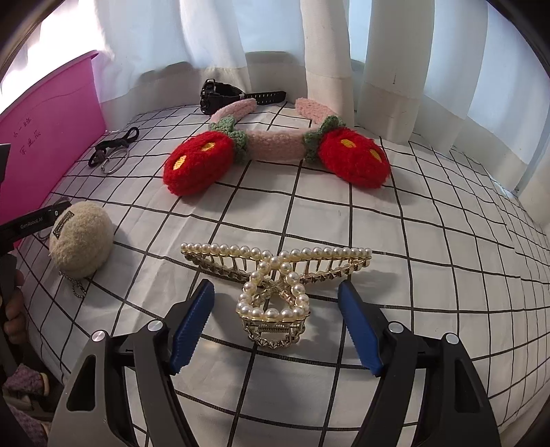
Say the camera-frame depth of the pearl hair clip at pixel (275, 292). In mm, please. The depth is 117 mm.
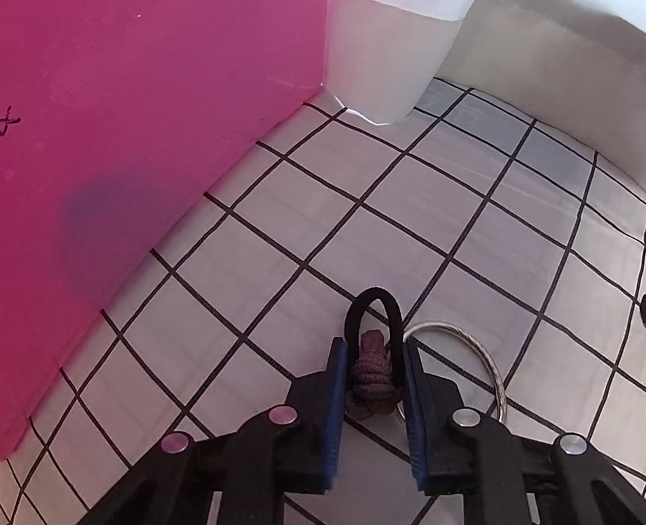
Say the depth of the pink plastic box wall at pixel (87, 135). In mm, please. The depth is 86 mm.
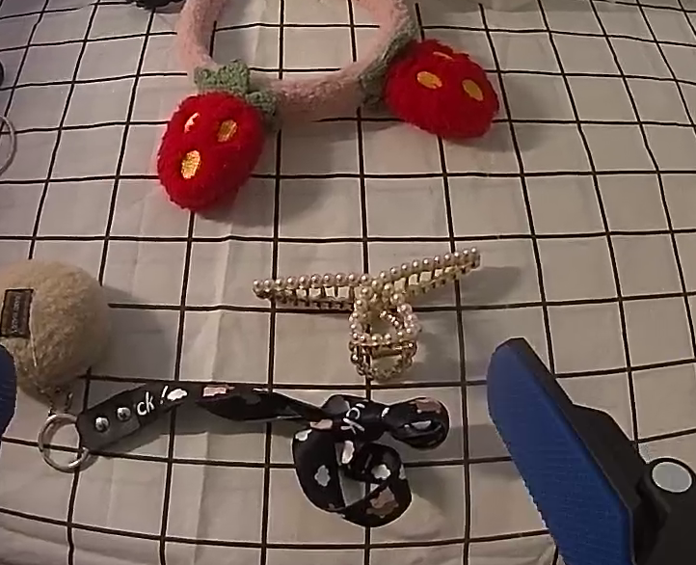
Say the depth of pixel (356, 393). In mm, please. The depth is 283 mm.
